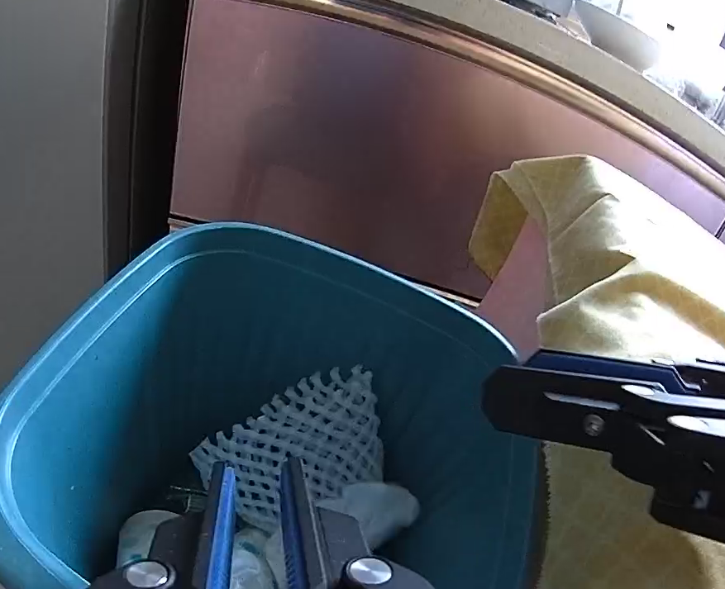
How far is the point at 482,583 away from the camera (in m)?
0.170

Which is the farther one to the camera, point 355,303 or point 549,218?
point 549,218

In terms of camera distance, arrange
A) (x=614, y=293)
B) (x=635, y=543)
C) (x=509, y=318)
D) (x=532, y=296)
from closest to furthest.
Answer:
(x=635, y=543) → (x=614, y=293) → (x=532, y=296) → (x=509, y=318)

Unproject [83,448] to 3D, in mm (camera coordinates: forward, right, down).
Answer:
(189, -119, 66)

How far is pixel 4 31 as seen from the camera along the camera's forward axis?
36.0 cm

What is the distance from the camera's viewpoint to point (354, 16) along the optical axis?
0.464 metres

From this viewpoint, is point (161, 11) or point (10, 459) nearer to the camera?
point (10, 459)

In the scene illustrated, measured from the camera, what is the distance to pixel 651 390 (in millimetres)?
117

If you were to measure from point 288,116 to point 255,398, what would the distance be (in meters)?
0.364

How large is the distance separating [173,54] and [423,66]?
27.9 centimetres

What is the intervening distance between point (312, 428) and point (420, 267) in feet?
1.361

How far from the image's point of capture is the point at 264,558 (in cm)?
25.0

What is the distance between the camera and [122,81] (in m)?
0.446

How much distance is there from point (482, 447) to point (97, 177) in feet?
1.513

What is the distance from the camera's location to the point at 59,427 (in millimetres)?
166

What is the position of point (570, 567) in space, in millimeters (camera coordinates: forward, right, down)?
(133, 69, 81)

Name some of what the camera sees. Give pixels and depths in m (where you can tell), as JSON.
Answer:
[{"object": "white foam mesh fruit sleeve", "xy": [317, 428]}, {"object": "teal square plastic waste bin", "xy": [118, 391], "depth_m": 0.210}]

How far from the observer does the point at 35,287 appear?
1.883 feet
